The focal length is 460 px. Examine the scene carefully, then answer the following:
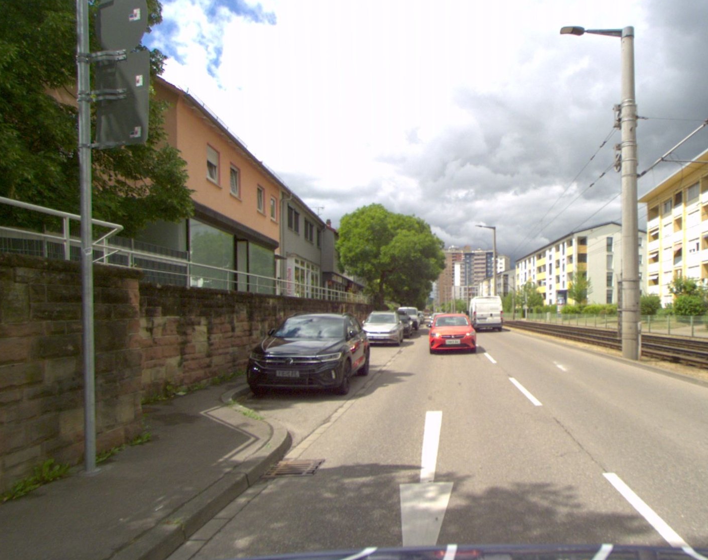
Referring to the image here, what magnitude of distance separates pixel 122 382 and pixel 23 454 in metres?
1.21

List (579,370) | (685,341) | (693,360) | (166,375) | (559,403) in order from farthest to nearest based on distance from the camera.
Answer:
(685,341) → (693,360) → (579,370) → (166,375) → (559,403)

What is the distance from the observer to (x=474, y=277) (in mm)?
74244

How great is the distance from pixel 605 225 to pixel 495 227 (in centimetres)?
3382

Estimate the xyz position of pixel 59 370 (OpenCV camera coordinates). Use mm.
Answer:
(-2398, 789, 4502)

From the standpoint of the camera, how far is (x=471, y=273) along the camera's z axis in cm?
7396

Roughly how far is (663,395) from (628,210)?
653 cm

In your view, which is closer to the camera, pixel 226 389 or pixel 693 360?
pixel 226 389

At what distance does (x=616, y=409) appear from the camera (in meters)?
6.55

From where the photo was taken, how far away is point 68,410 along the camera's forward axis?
4.63 metres

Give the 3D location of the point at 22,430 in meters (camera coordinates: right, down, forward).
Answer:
(-2.50, 1.21, 4.20)

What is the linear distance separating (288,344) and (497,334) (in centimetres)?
2131

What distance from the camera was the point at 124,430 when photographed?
530 centimetres

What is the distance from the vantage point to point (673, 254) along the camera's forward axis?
143 ft

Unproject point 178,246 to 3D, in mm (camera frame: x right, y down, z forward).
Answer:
(-4841, -904, 15077)

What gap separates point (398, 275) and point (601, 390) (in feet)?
72.4

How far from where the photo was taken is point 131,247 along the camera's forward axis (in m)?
12.4

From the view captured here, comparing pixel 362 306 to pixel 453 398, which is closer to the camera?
pixel 453 398

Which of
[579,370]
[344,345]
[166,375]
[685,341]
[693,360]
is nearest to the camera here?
[166,375]

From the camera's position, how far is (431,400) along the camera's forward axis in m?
8.48

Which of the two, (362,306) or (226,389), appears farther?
(362,306)

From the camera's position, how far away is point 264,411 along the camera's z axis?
8253 millimetres

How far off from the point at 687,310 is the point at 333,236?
27397 millimetres
